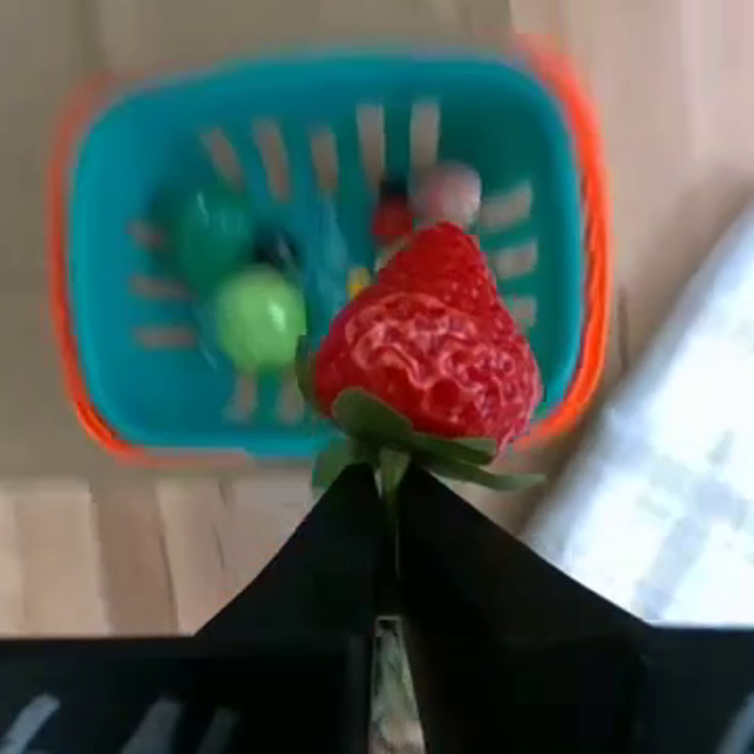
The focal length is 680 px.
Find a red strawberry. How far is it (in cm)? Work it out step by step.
Location: (426, 344)
Edges: (348, 304), (530, 353)
Span in pixels = √((530 − 348)² + (353 − 304)²) = 188 px
Real span ≈ 3.1 cm
Depth = focal length × real span / span in pixels = 680 × 3.1 / 188 = 11.2 cm
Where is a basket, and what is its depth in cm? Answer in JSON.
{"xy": [296, 126], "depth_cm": 33.3}
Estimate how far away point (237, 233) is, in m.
0.359
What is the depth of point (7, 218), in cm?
40.5
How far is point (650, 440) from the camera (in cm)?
35.1
